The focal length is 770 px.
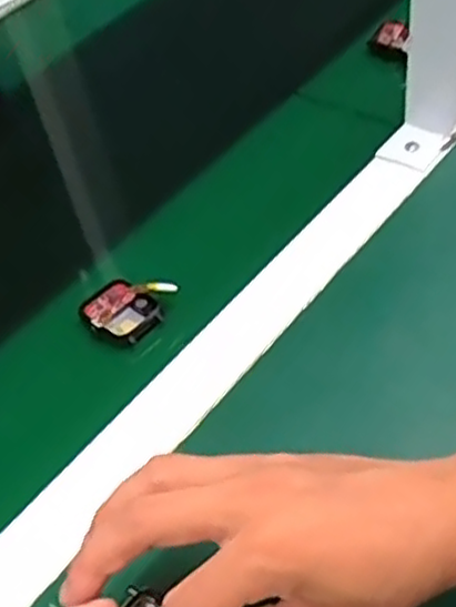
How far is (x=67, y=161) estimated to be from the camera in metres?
0.900

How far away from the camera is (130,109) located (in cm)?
89.5

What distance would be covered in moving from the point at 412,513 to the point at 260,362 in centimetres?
17.5

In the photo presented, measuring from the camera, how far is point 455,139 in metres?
0.549

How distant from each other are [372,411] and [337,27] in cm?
69.9

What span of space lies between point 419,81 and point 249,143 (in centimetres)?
19.0

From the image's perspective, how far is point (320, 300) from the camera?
46.6 cm

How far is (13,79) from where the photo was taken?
0.888m

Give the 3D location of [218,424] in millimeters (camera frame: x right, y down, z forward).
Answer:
(-5, 66, 419)

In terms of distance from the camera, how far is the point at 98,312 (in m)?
0.476

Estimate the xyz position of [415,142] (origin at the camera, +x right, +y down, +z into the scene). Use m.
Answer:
(0.129, -0.107, 0.549)

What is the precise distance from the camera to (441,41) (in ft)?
1.704

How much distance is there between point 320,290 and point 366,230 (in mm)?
62

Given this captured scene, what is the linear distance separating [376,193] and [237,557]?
1.066 ft

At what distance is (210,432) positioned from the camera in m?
0.418

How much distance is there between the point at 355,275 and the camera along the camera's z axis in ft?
1.569

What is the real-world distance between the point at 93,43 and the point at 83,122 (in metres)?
0.079

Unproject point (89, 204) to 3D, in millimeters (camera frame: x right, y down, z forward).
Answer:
(-154, -106, 926)
